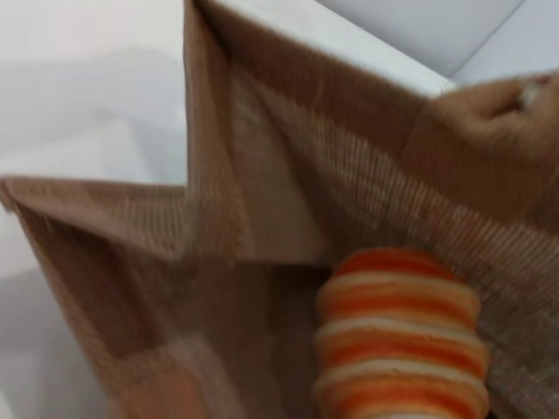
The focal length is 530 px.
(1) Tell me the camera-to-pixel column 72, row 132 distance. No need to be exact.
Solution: 27 cm
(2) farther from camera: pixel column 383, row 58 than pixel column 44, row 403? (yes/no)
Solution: yes
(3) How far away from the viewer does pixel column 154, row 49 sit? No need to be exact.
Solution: 36 cm
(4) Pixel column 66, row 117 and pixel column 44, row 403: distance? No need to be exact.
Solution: 15 cm
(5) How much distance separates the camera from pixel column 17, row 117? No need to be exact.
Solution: 26 cm
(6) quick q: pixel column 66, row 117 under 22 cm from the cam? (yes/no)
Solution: no
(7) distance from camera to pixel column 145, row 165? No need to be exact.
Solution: 29 cm
